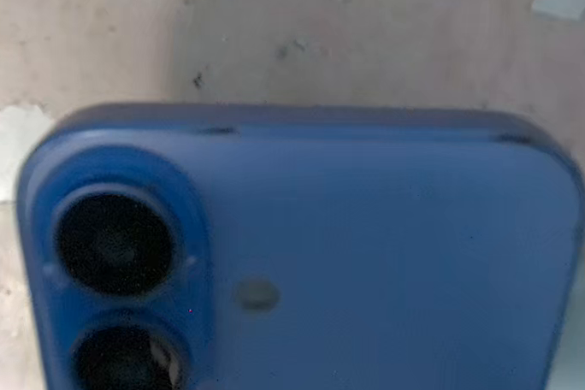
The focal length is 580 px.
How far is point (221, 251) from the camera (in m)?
0.07
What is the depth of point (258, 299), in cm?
6.9
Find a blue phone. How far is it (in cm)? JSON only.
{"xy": [300, 279], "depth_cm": 6.8}
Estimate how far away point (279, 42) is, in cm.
10.2
